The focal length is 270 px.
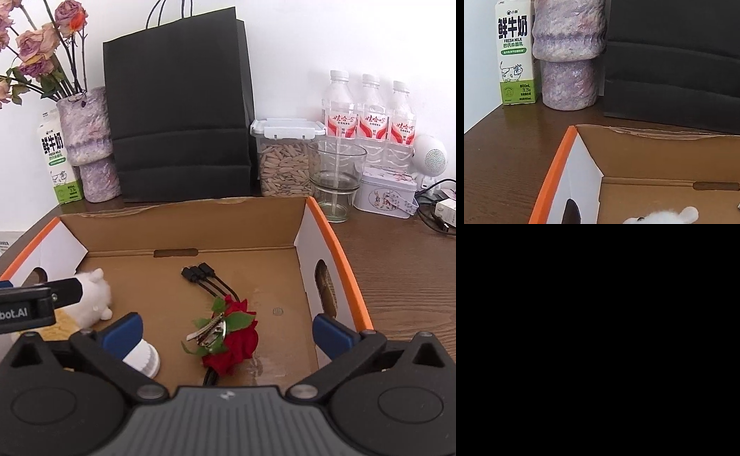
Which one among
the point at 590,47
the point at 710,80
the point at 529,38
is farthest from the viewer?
the point at 529,38

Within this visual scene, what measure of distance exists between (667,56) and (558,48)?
0.567 feet

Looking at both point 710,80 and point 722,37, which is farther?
point 710,80

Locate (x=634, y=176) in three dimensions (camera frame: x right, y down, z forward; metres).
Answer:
(0.035, 0.070, 0.286)

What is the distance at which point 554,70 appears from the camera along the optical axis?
0.46 m

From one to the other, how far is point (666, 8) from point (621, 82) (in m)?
0.14

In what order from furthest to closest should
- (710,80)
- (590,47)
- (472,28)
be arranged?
(472,28), (590,47), (710,80)

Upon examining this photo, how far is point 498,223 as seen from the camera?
24.0 cm

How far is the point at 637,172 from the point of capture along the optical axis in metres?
0.28

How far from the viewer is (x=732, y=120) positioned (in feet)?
1.31

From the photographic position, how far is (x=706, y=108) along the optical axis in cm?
40.8

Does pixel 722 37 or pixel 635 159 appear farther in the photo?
pixel 722 37

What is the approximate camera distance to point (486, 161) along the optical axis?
344mm

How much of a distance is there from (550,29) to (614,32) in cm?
10.4

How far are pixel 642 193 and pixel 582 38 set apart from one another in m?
0.27

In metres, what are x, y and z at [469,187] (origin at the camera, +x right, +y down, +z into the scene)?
(-0.168, 0.083, 0.293)

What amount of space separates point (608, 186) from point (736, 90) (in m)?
0.25

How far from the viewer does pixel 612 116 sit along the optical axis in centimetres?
45.7

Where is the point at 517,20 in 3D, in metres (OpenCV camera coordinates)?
(-0.159, -0.172, 0.458)

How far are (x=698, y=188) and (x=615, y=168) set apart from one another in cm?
9.6

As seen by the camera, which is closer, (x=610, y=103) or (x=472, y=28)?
(x=610, y=103)

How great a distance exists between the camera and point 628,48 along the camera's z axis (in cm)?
41.3

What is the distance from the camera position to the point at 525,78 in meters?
0.50
